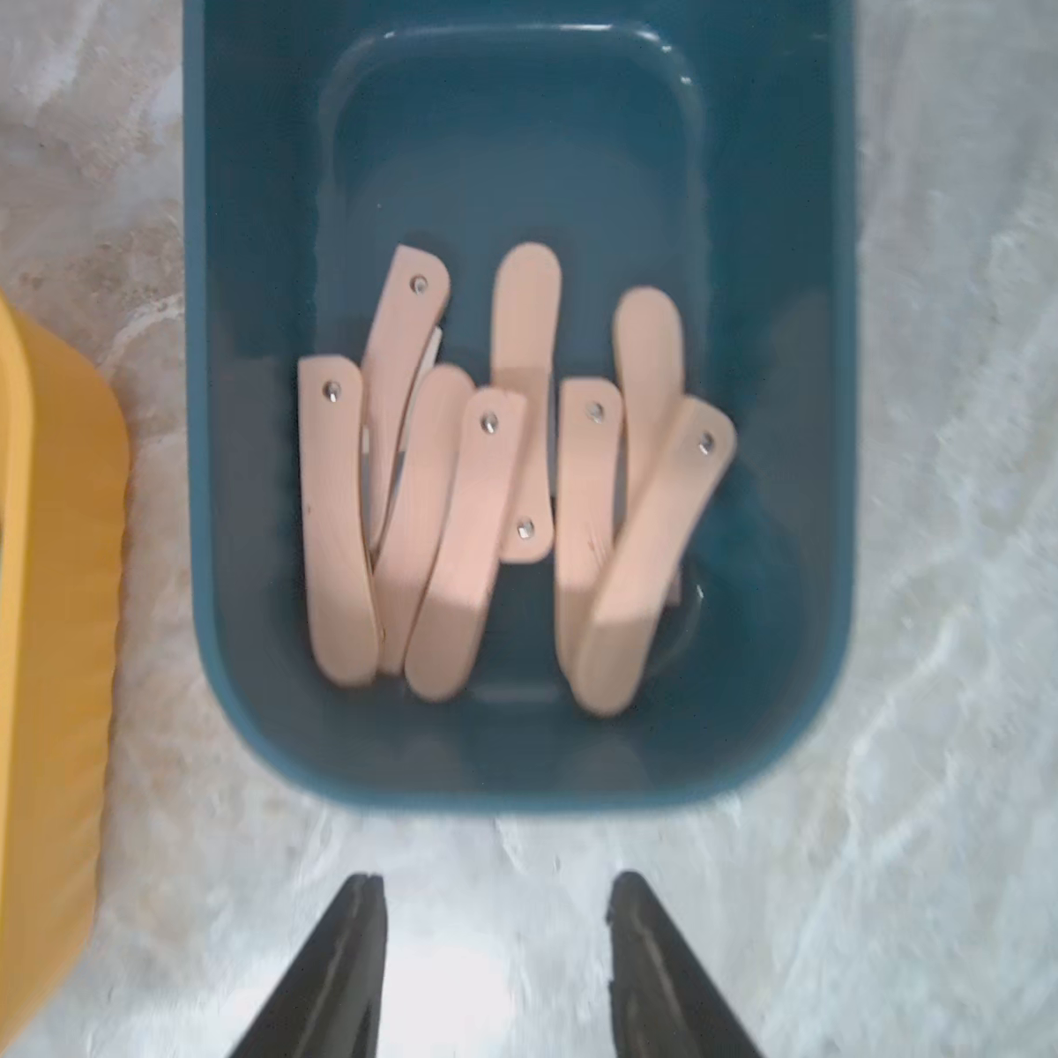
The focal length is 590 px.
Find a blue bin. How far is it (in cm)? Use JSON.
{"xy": [637, 134], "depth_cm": 20.9}
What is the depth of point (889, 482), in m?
0.21
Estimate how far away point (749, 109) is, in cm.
18.5
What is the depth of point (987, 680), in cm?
21.6
